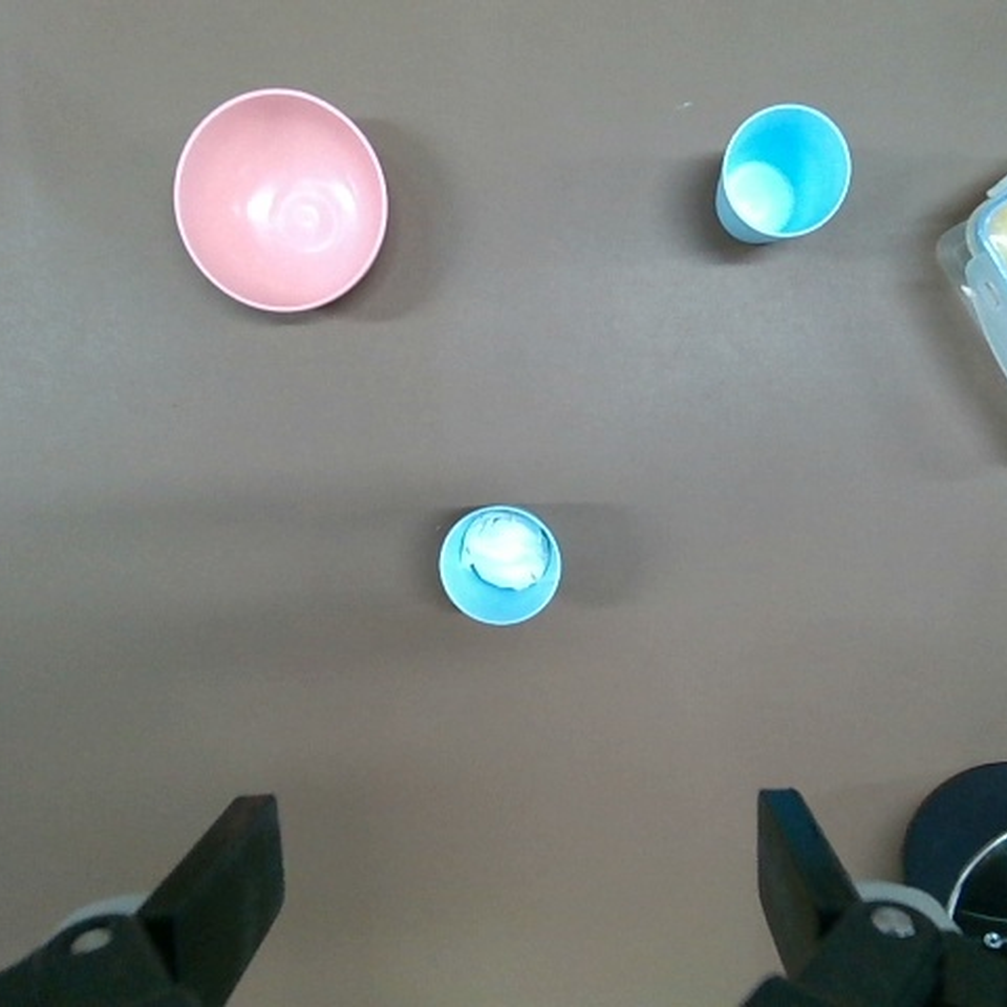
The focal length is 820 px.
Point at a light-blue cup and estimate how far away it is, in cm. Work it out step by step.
Position in the image: (783, 187)
Edges: (783, 105), (783, 238)
Span in the image = 238 - 105 = 133 px
Actual span ~ 8.6 cm
Depth = focal length * actual span / span in the image = 820 * 8.6 / 133 = 53.0 cm
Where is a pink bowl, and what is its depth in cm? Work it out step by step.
Position in the image: (280, 179)
Edges: (202, 122), (358, 278)
Span in the image = sqrt((358 - 202)**2 + (278 - 122)**2) = 221 px
Actual span ~ 13.4 cm
Depth = focal length * actual span / span in the image = 820 * 13.4 / 221 = 49.7 cm
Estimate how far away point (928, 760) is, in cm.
61.8
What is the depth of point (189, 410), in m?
0.577
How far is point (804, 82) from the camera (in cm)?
54.6
